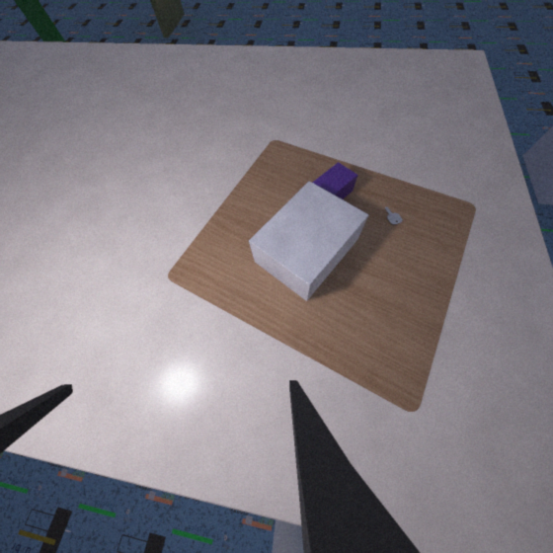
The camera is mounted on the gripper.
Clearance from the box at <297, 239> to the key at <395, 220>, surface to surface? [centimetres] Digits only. 7.1
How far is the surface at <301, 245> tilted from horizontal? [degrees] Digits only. 0
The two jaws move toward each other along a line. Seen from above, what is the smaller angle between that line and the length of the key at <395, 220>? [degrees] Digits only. 71
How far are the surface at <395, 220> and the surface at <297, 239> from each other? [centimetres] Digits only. 20.9
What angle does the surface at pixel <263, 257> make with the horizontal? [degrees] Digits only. 89
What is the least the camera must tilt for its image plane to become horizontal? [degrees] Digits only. 24
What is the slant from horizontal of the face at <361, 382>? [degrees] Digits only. 2
